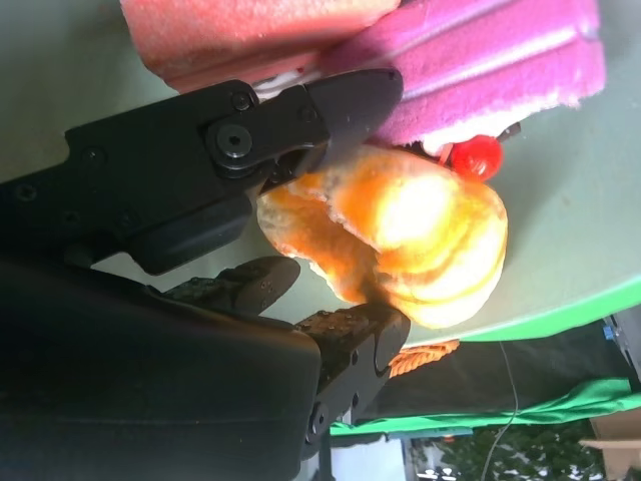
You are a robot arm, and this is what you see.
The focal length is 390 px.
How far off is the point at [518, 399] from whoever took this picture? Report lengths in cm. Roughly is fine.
89 cm
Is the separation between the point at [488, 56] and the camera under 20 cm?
yes
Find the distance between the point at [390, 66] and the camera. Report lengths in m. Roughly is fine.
0.10 m
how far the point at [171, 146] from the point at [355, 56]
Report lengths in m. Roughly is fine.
0.06 m
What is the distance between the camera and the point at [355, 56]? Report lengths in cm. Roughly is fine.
10 cm
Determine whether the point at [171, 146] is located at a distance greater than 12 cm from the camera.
no
